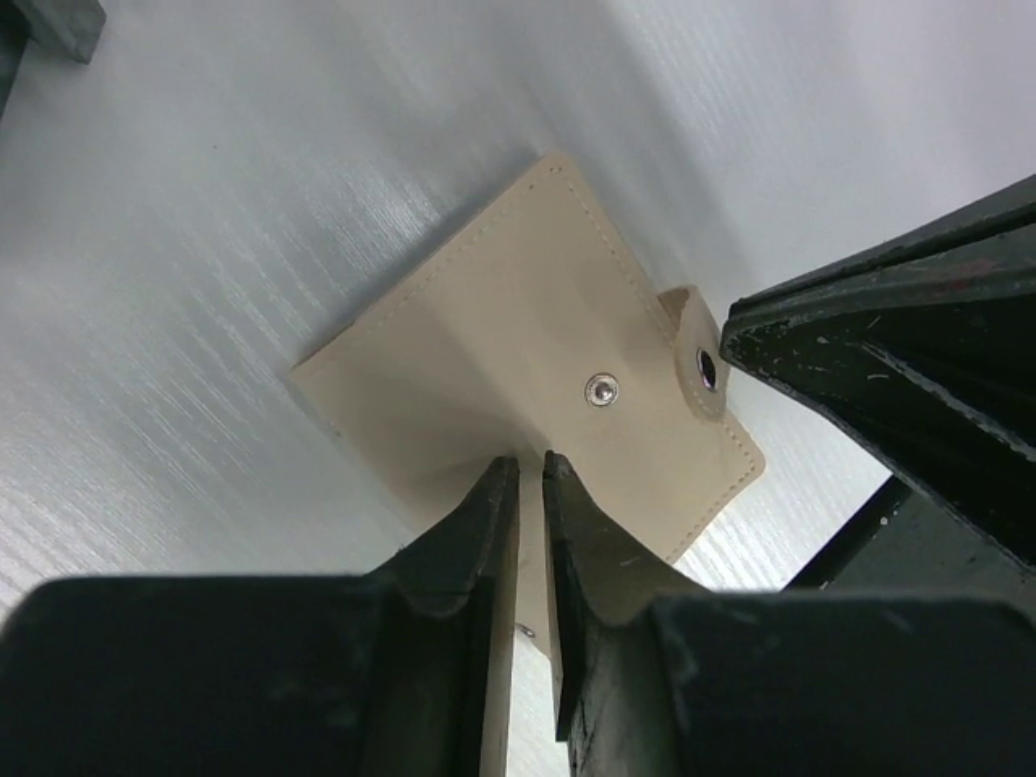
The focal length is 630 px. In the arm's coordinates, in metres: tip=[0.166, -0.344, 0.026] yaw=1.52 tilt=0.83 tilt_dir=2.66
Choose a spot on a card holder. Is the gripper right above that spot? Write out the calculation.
Card holder: at (486, 324)
Going straight down, the gripper lands at: (507, 457)
Error right in the picture ≈ -0.011 m
Error up in the picture ≈ 0.034 m
Picture right, in the arm's axes = (cos(yaw), sin(yaw)) = (cos(1.52), sin(1.52)) = (0.051, 0.999)
Picture up, in the arm's axes = (-sin(yaw), cos(yaw)) = (-0.999, 0.051)
Move = error right × picture right + error up × picture up = -0.011 × (0.051, 0.999) + 0.034 × (-0.999, 0.051) = (-0.035, -0.009) m
Target = tip + move = (0.166, -0.344) + (-0.035, -0.009) = (0.131, -0.353) m
Distance to move = √((-0.035)² + (-0.009)²) = 0.036 m
Lined up (within 0.02 m)? 0.036 ≥ 0.02, so no
